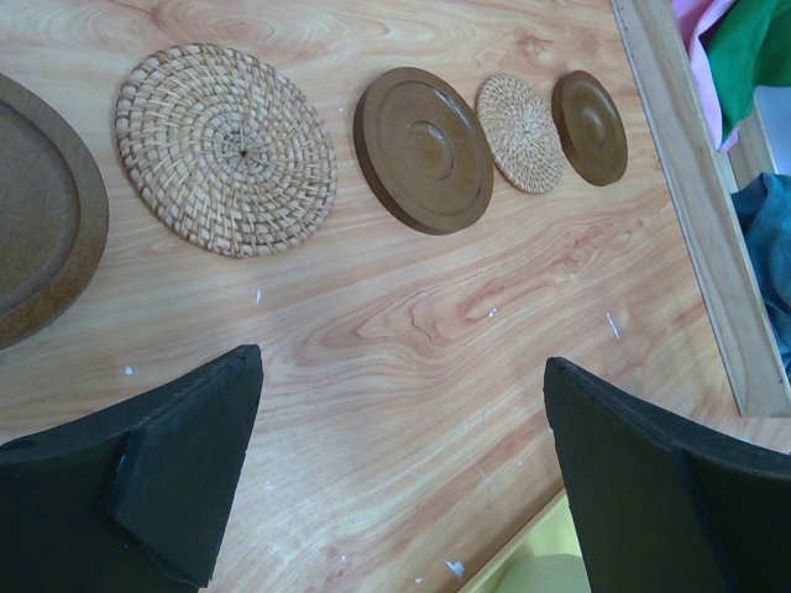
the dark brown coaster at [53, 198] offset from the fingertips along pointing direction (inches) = 2.4
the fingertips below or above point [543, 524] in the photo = above
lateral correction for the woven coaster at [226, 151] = left
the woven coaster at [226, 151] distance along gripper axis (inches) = 4.7
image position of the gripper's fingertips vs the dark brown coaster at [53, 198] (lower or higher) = lower
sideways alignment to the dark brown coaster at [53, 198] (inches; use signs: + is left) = 5.2
